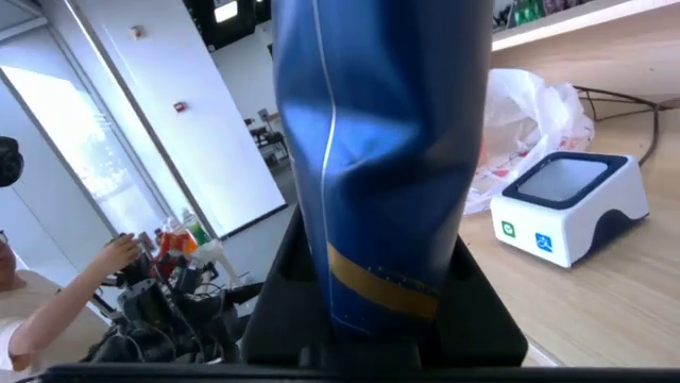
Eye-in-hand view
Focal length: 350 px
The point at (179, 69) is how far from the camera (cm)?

The depth is 346cm.

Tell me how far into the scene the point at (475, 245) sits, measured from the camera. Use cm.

Close to 44cm.

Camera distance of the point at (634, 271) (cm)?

Roughly 31cm from the viewpoint.

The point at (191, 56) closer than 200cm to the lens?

No

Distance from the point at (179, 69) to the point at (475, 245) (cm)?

It comes to 374cm.

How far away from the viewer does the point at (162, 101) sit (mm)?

That's 3498mm.

